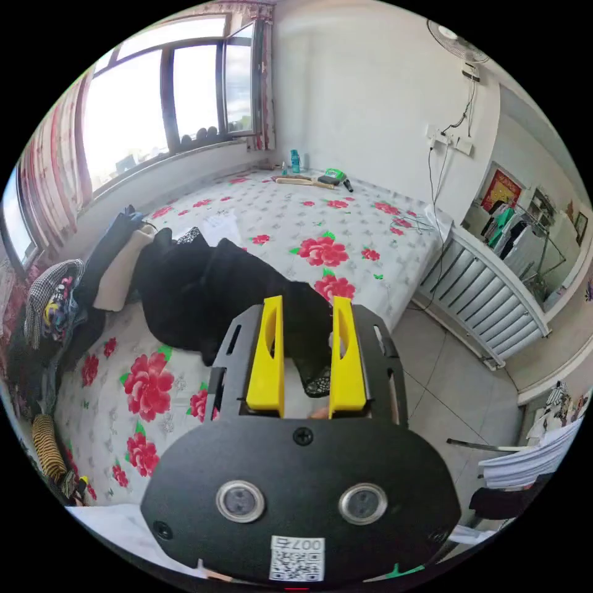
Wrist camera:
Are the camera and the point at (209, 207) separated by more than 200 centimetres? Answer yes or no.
No.
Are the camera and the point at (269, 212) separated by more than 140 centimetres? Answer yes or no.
No.
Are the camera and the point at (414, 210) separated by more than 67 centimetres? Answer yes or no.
Yes.
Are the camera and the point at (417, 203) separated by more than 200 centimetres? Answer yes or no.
No.
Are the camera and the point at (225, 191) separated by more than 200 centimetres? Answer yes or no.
No.
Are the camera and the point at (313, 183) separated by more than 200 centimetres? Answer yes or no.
No.
